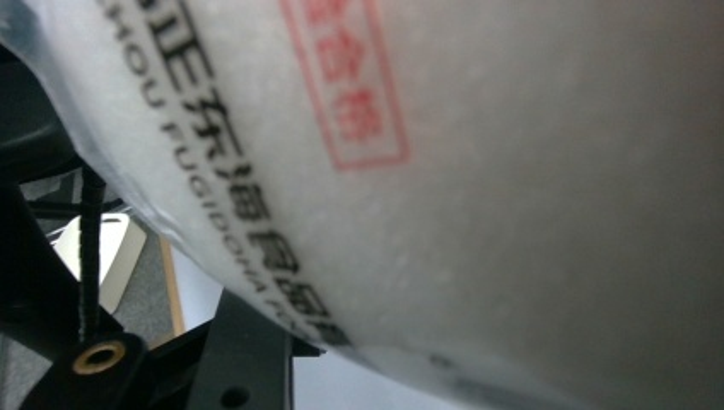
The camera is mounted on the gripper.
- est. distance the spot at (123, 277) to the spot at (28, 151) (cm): 100.0
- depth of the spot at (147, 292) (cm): 101.0
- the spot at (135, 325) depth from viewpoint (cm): 95.7
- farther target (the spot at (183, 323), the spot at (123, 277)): spot at (123, 277)
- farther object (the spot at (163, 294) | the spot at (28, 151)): spot at (163, 294)
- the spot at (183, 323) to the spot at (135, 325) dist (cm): 96.0
